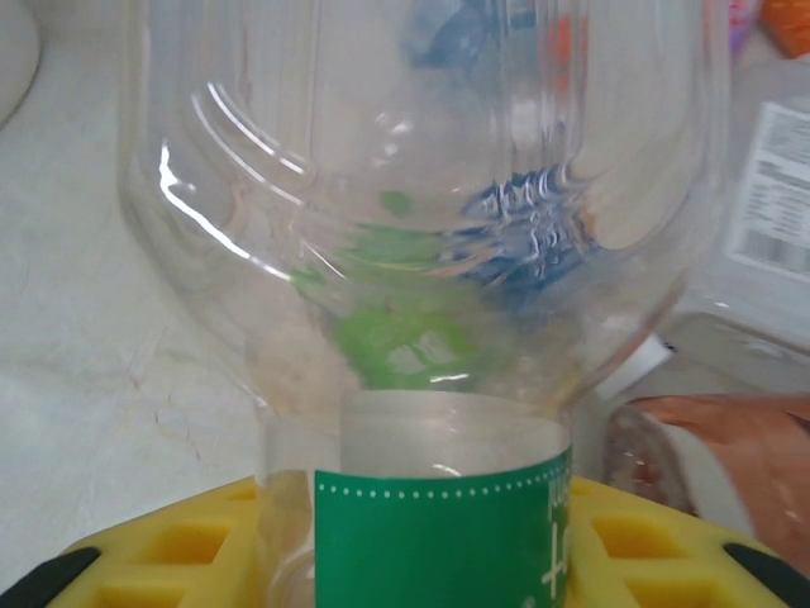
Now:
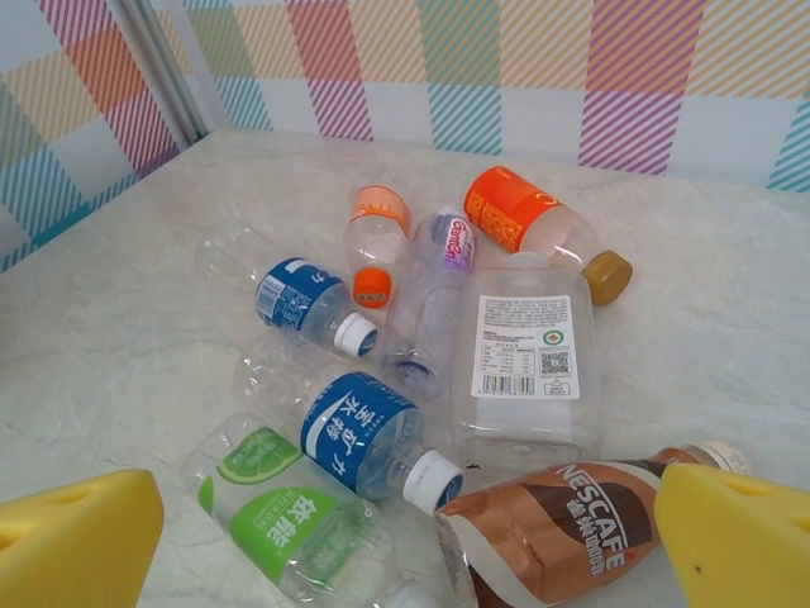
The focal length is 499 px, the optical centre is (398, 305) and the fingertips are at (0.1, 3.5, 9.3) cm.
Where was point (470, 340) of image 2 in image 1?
[735, 167]
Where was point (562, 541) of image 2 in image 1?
out of view
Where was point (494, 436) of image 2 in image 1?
[741, 323]
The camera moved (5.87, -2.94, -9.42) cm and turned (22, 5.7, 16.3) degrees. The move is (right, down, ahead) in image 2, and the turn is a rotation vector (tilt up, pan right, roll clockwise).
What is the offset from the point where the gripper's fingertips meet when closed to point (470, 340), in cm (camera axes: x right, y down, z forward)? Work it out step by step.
Same point in image 1: (735, 167)
Lens distortion: small
Without the rotation = (735, 167) rotated by (-22, -5.7, -16.3) degrees = (630, 290)
Shift in x = 630 - 470 = 160 px
Pixels from centre = 630 - 398 = 232 px
Depth = (focal length · move right - pixels from centre · move ahead) / shift = (499 · 5.87 - 232 · (-9.42)) / 160 = (2929.13 - (-2185.44)) / 160 = 5114.57 / 160 = 32.0 cm
Right of the camera = (x - centre x) · depth / focal length = (470 - 398) · 32.0 / 499 = 4.6 cm
Down from the camera = (y - centre y) · depth / focal length = (340 - 305) · 32.0 / 499 = 2.2 cm
From the fingertips = (right, down, depth) - fingertips = (4.6, 2.2, 32.0) - (0.1, 3.5, 9.3) = (4.5, -1.3, 22.7) cm
Would the fingertips close on that exact spot? no
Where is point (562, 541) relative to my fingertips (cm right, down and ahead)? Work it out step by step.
Same point in image 1: out of view, so can't triangulate
Depth by eye ≈ 21.8 cm
Right of the camera = (x - centre x) · depth / focal length = (562 - 398) · 21.8 / 499 = 7.2 cm
Down from the camera = (y - centre y) · depth / focal length = (541 - 305) · 21.8 / 499 = 10.3 cm
From the fingertips = (right, down, depth) - fingertips = (7.2, 10.3, 21.8) - (0.1, 3.5, 9.3) = (7.1, 6.8, 12.5) cm
Would the fingertips close on that exact spot? no
